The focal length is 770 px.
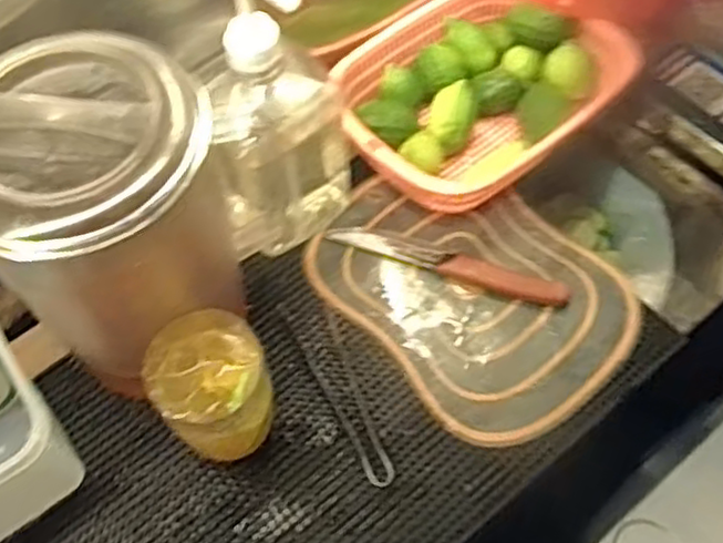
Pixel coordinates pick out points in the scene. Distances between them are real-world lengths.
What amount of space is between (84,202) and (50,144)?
0.151ft

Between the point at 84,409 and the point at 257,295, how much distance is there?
0.181 metres

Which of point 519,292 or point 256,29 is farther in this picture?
point 519,292

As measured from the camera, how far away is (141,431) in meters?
0.653

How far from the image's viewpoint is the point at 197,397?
21.63 inches

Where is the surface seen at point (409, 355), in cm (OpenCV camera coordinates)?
(4.0, 7.3, 68.4)

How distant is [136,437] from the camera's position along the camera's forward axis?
2.134ft

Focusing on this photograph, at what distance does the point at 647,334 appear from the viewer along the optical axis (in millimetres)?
688

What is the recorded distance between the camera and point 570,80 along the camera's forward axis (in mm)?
783

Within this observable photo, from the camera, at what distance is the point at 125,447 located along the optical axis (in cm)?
64.7

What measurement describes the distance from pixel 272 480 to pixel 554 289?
29.1cm

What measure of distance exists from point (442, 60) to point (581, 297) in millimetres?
276

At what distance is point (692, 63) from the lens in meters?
0.821

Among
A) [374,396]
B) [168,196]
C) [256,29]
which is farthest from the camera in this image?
[374,396]

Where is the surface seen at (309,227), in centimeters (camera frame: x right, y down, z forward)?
(-5.1, -4.2, 73.6)

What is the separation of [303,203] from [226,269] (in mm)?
131

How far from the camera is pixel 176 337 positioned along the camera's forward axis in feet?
1.825

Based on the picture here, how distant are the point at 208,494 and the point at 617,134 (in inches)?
20.80

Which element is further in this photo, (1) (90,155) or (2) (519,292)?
(2) (519,292)

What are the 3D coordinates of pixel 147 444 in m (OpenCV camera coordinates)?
(-0.182, 0.146, 0.649)

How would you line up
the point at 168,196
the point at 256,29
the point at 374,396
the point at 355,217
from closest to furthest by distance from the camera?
the point at 168,196, the point at 256,29, the point at 374,396, the point at 355,217

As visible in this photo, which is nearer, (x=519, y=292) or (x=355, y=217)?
(x=519, y=292)

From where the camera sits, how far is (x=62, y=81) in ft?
1.567
